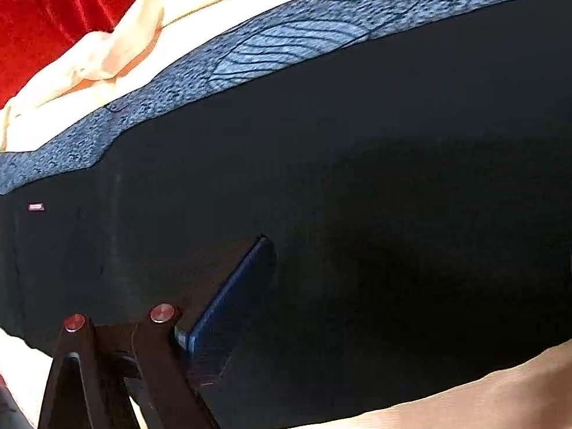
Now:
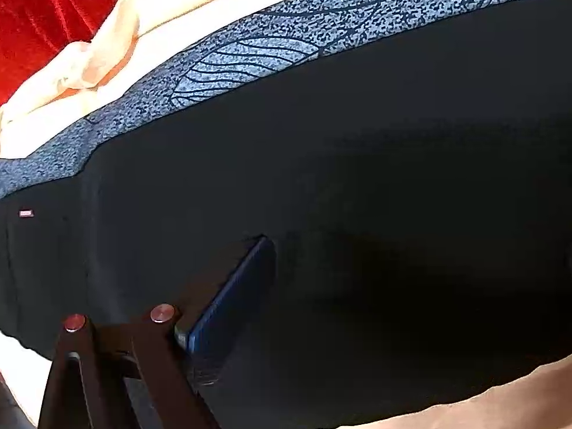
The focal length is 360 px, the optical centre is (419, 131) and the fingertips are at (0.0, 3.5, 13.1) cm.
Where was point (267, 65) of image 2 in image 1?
[315, 46]
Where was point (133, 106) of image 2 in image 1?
[164, 90]
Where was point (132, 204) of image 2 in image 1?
[160, 195]
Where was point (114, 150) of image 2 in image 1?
[138, 138]
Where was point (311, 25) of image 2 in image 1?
[360, 10]
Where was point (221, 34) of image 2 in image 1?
[265, 17]
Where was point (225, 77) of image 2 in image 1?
[269, 59]
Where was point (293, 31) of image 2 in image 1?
[342, 14]
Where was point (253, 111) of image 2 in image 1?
[296, 94]
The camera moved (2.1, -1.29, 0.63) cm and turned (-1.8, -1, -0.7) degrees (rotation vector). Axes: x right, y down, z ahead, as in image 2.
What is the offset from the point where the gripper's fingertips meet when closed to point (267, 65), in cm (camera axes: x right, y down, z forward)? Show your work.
In image 1: (315, 46)
Lens distortion: too large to triangulate
Depth by eye ~ 14.3 cm
Right of the camera ~ -6.5 cm
Down from the camera ~ -2.9 cm
Offset = (right, down, depth) - fingertips = (-6.5, -2.9, 14.3) - (0.0, 3.5, 13.1) = (-6.5, -6.4, 1.2) cm
Between the fingers? no
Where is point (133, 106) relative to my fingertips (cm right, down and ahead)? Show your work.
In image 1: (164, 90)
Lens distortion: too large to triangulate
Depth by eye ~ 15.5 cm
Right of the camera ~ -16.1 cm
Down from the camera ~ -1.4 cm
Offset = (right, down, depth) - fingertips = (-16.1, -1.4, 15.5) - (0.0, 3.5, 13.1) = (-16.1, -4.9, 2.4) cm
Between the fingers? no
